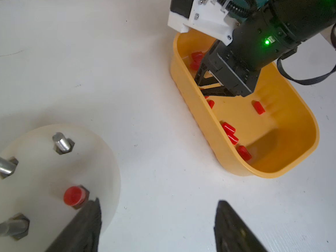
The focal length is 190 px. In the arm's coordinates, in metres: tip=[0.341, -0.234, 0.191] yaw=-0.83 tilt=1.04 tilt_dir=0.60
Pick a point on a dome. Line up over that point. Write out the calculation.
Dome: pixel (37, 191)
Going straight down, the gripper lands at: (125, 221)
Gap right in the image ~ -0.074 m
Gap up in the image ~ 0.014 m
Image right, in the arm's axes = (cos(yaw), sin(yaw)) = (cos(-0.83), sin(-0.83)) = (0.675, -0.738)
Image up, in the arm's axes = (-sin(yaw), cos(yaw)) = (0.738, 0.675)
Move = gap right * image right + gap up * image up = -0.074 * (0.675, -0.738) + 0.014 * (0.738, 0.675) = (-0.040, 0.064) m
Goal = tip + move = (0.341, -0.234) + (-0.040, 0.064) = (0.301, -0.170) m
Length of the move = sqrt((-0.040)**2 + 0.064**2) = 0.075 m
Lined up to begin with (within 0.02 m)? 0.075 >= 0.02, so no
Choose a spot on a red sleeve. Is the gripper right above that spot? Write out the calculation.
Red sleeve: pixel (73, 195)
Going straight down, the gripper lands at: (125, 221)
Gap right in the image ~ -0.046 m
Gap up in the image ~ 0.010 m
Image right, in the arm's axes = (cos(yaw), sin(yaw)) = (cos(-0.83), sin(-0.83)) = (0.675, -0.738)
Image up, in the arm's axes = (-sin(yaw), cos(yaw)) = (0.738, 0.675)
Move = gap right * image right + gap up * image up = -0.046 * (0.675, -0.738) + 0.010 * (0.738, 0.675) = (-0.024, 0.041) m
Goal = tip + move = (0.341, -0.234) + (-0.024, 0.041) = (0.317, -0.193) m
Length of the move = sqrt((-0.024)**2 + 0.041**2) = 0.048 m
Lined up (within 0.02 m)? 0.048 >= 0.02, so no
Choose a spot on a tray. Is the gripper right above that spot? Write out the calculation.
Tray: pixel (315, 135)
Going straight down, the gripper lands at: (125, 221)
Gap right in the image ~ 0.261 m
Gap up in the image ~ 0.102 m
Image right, in the arm's axes = (cos(yaw), sin(yaw)) = (cos(-0.83), sin(-0.83)) = (0.675, -0.738)
Image up, in the arm's axes = (-sin(yaw), cos(yaw)) = (0.738, 0.675)
Move = gap right * image right + gap up * image up = 0.261 * (0.675, -0.738) + 0.102 * (0.738, 0.675) = (0.251, -0.124) m
Goal = tip + move = (0.341, -0.234) + (0.251, -0.124) = (0.592, -0.358) m
Length of the move = sqrt(0.251**2 + (-0.124)**2) = 0.280 m
Lined up (within 0.02 m)? 0.280 >= 0.02, so no
